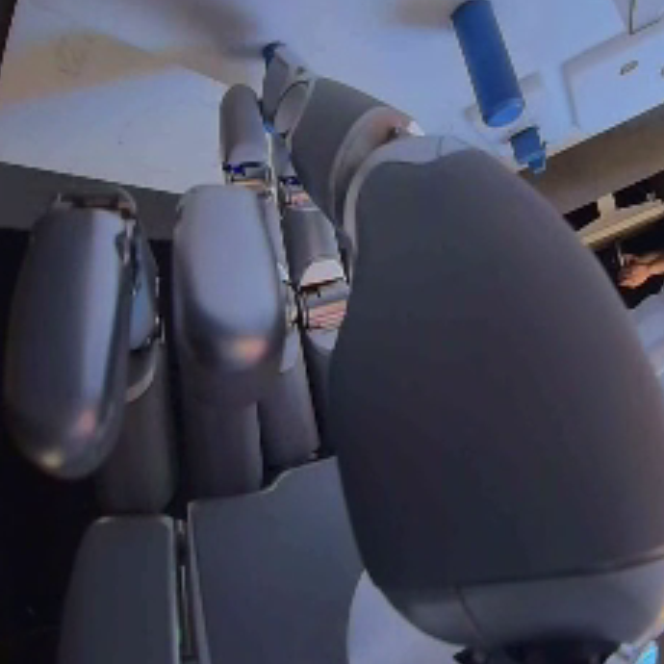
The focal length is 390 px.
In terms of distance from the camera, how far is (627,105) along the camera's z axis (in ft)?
0.753

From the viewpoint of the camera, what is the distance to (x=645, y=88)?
0.657ft

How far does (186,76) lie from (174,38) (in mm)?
22

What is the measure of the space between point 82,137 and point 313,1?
0.121 meters

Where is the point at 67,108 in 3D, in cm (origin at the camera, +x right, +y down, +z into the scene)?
(-11.5, -6.8, 13.2)

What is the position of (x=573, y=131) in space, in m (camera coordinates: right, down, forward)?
(0.201, -0.128, 0.260)

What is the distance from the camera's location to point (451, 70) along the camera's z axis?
16.7 cm

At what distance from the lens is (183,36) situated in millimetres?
115

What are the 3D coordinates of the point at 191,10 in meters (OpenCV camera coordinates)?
(-0.050, -0.082, 0.105)

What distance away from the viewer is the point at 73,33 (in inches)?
3.89

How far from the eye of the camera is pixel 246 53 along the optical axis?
0.131 m

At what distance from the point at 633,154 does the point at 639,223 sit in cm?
128.4

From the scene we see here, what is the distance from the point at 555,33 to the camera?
0.145 metres

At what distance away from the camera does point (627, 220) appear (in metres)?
1.289

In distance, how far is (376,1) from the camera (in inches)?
4.67

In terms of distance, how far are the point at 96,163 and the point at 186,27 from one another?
0.099 m
